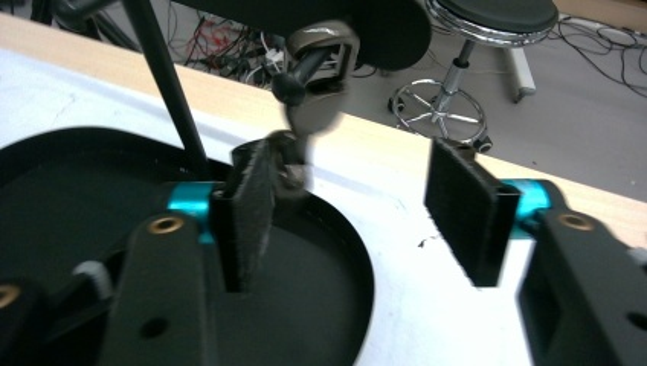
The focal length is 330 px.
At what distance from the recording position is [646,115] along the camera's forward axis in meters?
1.44

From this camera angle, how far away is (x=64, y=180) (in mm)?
263

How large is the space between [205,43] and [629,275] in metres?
1.54

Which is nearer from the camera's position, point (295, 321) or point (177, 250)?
point (177, 250)

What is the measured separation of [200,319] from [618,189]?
1.55m

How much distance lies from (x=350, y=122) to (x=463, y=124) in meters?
1.05

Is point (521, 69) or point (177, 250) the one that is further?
point (521, 69)

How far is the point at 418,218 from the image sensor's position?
10.86 inches

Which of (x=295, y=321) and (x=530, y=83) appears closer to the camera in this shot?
(x=295, y=321)

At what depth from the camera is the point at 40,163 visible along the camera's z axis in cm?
26.3

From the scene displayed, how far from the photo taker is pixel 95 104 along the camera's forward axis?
32.1cm

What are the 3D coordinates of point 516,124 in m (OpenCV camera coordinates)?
(0.780, -0.235, 1.330)

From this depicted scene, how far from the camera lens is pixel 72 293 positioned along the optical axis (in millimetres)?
64

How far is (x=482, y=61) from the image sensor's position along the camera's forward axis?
157.1 cm

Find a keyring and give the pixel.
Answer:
(312, 72)

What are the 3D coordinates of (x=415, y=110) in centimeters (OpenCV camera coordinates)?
(35.8, -27.8, 127.8)

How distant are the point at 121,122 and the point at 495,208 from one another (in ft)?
1.09

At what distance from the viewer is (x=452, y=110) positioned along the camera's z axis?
129.7cm
